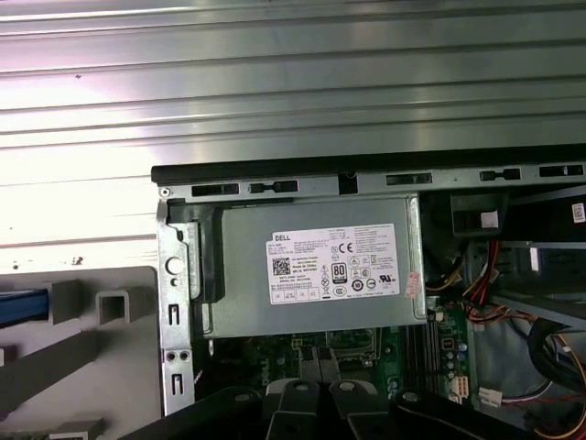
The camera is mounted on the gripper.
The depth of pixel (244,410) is 97 mm.
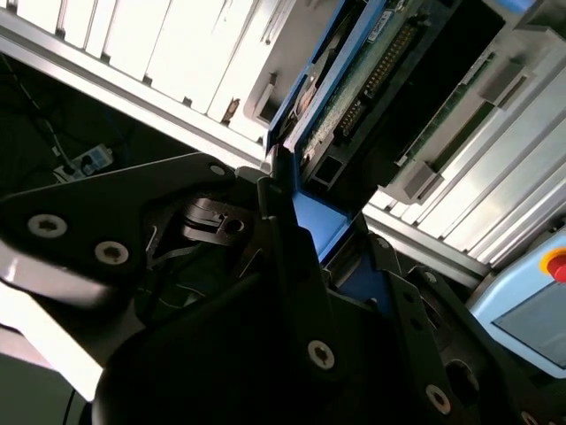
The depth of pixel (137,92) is 330 mm.
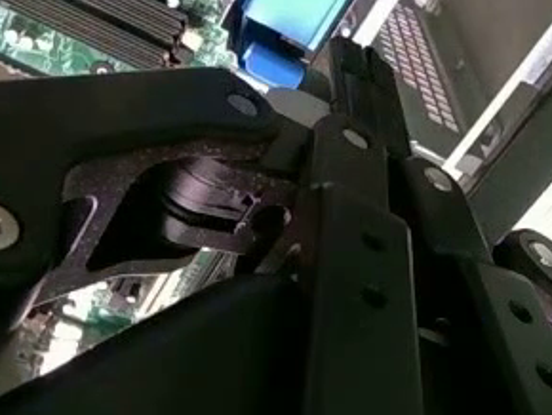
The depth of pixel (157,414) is 70 mm.
